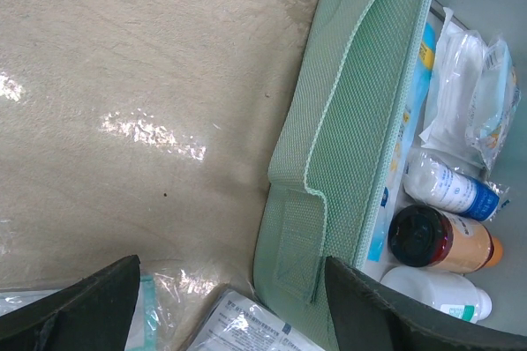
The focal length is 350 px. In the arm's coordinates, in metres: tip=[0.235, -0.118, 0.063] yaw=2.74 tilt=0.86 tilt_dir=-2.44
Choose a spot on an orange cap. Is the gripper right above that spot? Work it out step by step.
Orange cap: at (498, 249)
Going straight down, the gripper lands at: (191, 243)
Offset right in the picture: about 0.241 m
Offset up in the picture: about -0.020 m
Picture right, in the arm's axes = (cos(yaw), sin(yaw)) = (cos(2.74), sin(2.74)) = (-0.920, 0.391)
Picture up, in the arm's axes = (-sin(yaw), cos(yaw)) = (-0.391, -0.920)
Move = offset right * picture right + offset up * picture up = 0.241 * (-0.920, 0.391) + (-0.020) * (-0.391, -0.920) = (-0.214, 0.113) m
Target = tip + move = (0.235, -0.118) + (-0.214, 0.113) = (0.021, -0.005) m
Distance to move = sqrt((-0.214)^2 + 0.113^2) = 0.242 m
Lined up (within 0.02 m)? 0.242 >= 0.02, so no
